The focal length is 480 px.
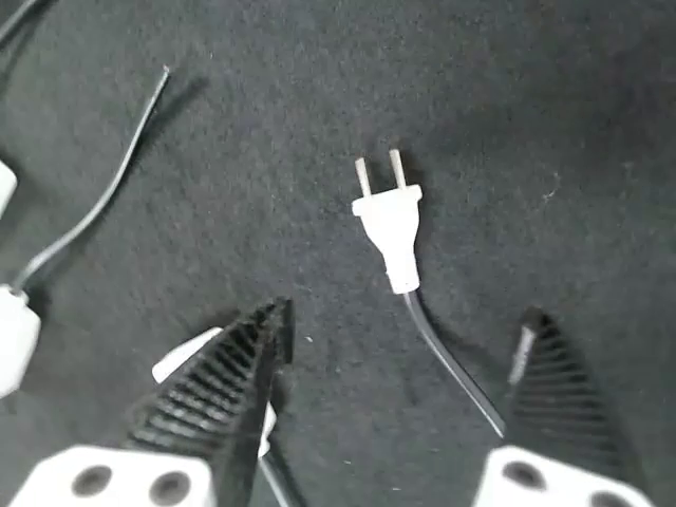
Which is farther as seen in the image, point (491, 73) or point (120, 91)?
point (120, 91)

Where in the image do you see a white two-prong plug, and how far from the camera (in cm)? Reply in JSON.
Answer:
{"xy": [388, 217], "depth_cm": 17.1}

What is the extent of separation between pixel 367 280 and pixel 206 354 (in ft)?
0.298

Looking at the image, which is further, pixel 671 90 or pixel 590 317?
pixel 590 317

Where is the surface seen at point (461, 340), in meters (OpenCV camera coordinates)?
(0.049, 0.036, 0.182)

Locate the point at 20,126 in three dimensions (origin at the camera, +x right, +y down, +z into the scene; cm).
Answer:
(-13.6, -5.2, 21.0)

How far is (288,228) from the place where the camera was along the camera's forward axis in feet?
0.621

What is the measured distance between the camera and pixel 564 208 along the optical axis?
0.162 m

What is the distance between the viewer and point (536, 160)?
161 millimetres

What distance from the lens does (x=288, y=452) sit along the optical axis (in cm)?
21.3

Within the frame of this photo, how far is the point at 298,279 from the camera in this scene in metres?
0.193

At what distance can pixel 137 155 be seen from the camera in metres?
0.199

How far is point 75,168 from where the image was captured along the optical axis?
8.19 inches

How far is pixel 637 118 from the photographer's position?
151 mm

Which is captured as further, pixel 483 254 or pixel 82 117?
pixel 82 117

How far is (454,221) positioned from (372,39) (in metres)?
0.070

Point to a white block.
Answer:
[182, 358]

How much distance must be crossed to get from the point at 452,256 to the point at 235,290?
0.296 feet

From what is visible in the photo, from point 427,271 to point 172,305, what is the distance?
0.366 feet
